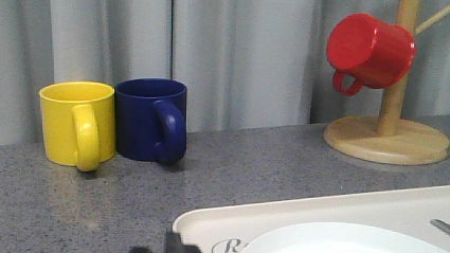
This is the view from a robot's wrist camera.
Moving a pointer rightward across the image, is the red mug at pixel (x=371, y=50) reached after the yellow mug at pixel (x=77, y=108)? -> yes
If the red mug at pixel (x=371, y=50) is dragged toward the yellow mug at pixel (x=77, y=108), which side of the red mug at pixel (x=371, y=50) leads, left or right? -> left
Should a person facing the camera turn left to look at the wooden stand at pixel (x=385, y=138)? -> yes
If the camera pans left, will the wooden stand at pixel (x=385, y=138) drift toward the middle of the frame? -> no
